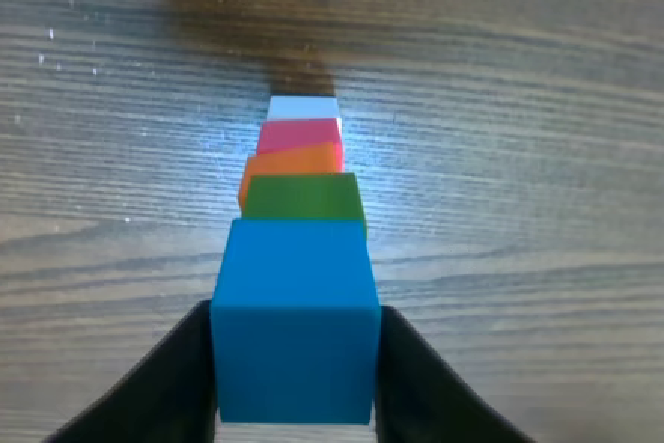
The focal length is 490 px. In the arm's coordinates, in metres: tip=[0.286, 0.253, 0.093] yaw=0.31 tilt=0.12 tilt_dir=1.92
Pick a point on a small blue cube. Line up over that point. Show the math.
Small blue cube: at (294, 308)
Where the gripper would land: (295, 328)
Error right in the picture ≈ -0.001 m
Error up in the picture ≈ 0.019 m
Picture right, in the arm's axes = (cos(yaw), sin(yaw)) = (cos(0.31), sin(0.31)) = (0.952, 0.305)
Picture up, in the arm's axes = (-sin(yaw), cos(yaw)) = (-0.305, 0.952)
Move = error right × picture right + error up × picture up = -0.001 × (0.952, 0.305) + 0.019 × (-0.305, 0.952) = (-0.007, 0.018) m
Target = tip + move = (0.286, 0.253) + (-0.007, 0.018) = (0.279, 0.271) m
Distance to move = √((-0.007)² + 0.018²) = 0.019 m
Lined up to begin with (within 0.02 m)? 0.019 < 0.02, so yes
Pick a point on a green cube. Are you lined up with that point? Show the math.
Green cube: at (315, 195)
Where the gripper would land: (295, 328)
Error right in the picture ≈ 0.004 m
Error up in the picture ≈ 0.024 m
Picture right, in the arm's axes = (cos(yaw), sin(yaw)) = (cos(0.31), sin(0.31)) = (0.952, 0.305)
Picture up, in the arm's axes = (-sin(yaw), cos(yaw)) = (-0.305, 0.952)
Move = error right × picture right + error up × picture up = 0.004 × (0.952, 0.305) + 0.024 × (-0.305, 0.952) = (-0.004, 0.024) m
Target = tip + move = (0.286, 0.253) + (-0.004, 0.024) = (0.282, 0.277) m
Distance to move = √((-0.004)² + 0.024²) = 0.024 m
Lined up (within 0.02 m)? 0.024 ≥ 0.02, so no
